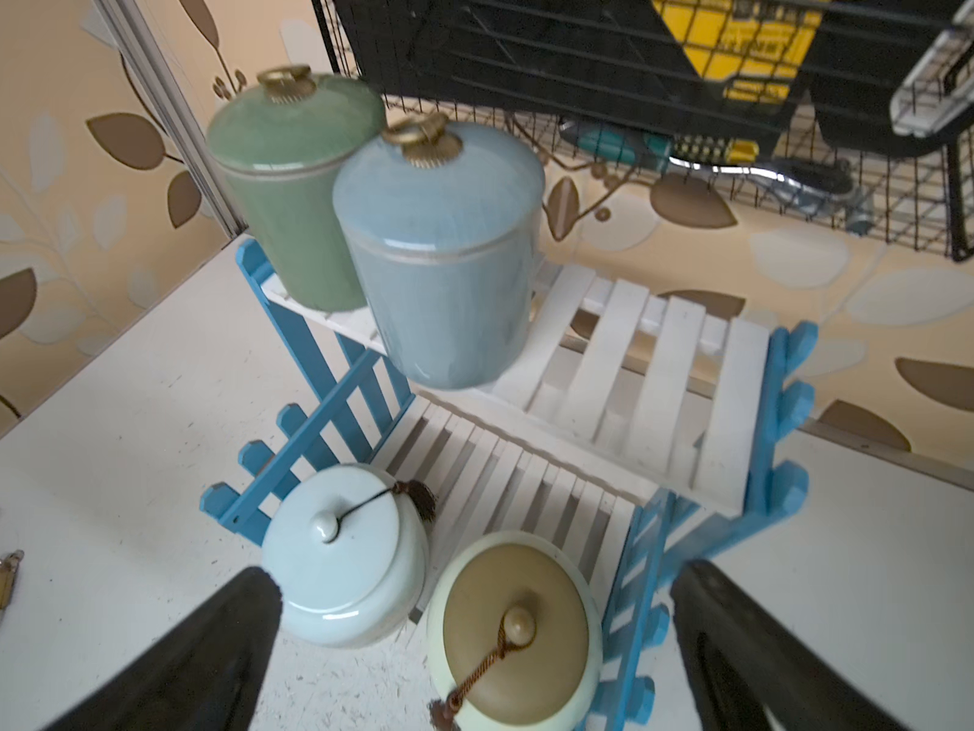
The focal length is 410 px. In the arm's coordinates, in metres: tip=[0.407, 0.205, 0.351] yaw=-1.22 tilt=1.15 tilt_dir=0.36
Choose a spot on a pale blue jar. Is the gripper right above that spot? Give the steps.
Pale blue jar: at (440, 191)
Going straight down, the gripper lands at: (481, 668)
Gap right in the picture ≈ -0.010 m
Gap up in the picture ≈ 0.111 m
Picture right, in the arm's axes = (cos(yaw), sin(yaw)) = (cos(-1.22), sin(-1.22)) = (0.344, -0.939)
Picture up, in the arm's axes = (-sin(yaw), cos(yaw)) = (0.939, 0.344)
Move = gap right × picture right + gap up × picture up = -0.010 × (0.344, -0.939) + 0.111 × (0.939, 0.344) = (0.101, 0.048) m
Target = tip + move = (0.407, 0.205) + (0.101, 0.048) = (0.508, 0.253) m
Distance to move = √(0.101² + 0.048²) = 0.112 m
Lined up (within 0.02 m)? 0.112 ≥ 0.02, so no
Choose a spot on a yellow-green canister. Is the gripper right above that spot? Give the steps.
Yellow-green canister: at (290, 130)
Going straight down, the gripper lands at: (481, 668)
Gap right in the picture ≈ -0.075 m
Gap up in the picture ≈ 0.154 m
Picture right, in the arm's axes = (cos(yaw), sin(yaw)) = (cos(-1.22), sin(-1.22)) = (0.344, -0.939)
Picture up, in the arm's axes = (-sin(yaw), cos(yaw)) = (0.939, 0.344)
Move = gap right × picture right + gap up × picture up = -0.075 × (0.344, -0.939) + 0.154 × (0.939, 0.344) = (0.119, 0.123) m
Target = tip + move = (0.407, 0.205) + (0.119, 0.123) = (0.526, 0.328) m
Distance to move = √(0.119² + 0.123²) = 0.171 m
Lined up (within 0.02 m)? 0.171 ≥ 0.02, so no
